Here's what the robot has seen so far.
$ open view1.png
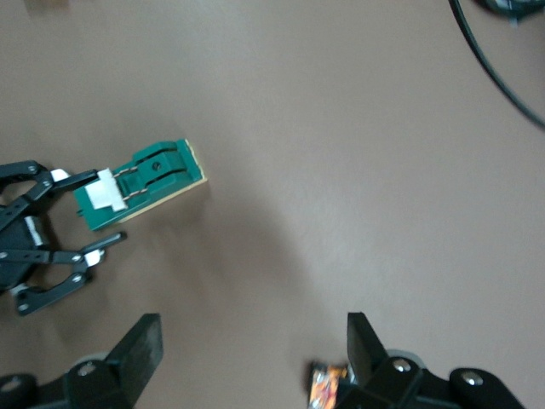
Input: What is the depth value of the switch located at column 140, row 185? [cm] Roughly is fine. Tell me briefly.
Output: The depth is 31 cm.
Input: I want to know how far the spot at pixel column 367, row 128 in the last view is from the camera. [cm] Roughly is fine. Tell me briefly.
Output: The spot at pixel column 367, row 128 in the last view sits about 34 cm away.
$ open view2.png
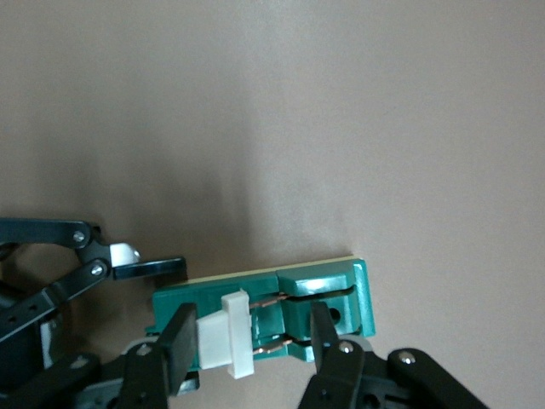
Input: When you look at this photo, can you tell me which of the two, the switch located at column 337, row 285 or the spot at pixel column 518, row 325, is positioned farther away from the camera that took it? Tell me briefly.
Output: That would be the spot at pixel column 518, row 325.
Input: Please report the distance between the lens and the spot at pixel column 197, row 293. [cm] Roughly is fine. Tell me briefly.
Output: Around 17 cm.
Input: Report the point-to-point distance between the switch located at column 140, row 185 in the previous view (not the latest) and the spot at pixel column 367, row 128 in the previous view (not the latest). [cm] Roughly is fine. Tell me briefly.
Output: They're about 23 cm apart.
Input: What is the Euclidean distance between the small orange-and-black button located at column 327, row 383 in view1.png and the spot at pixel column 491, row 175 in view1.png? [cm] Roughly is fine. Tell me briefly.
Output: Somewhere around 26 cm.
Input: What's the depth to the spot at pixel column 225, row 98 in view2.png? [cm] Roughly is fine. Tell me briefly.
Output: Close to 21 cm.
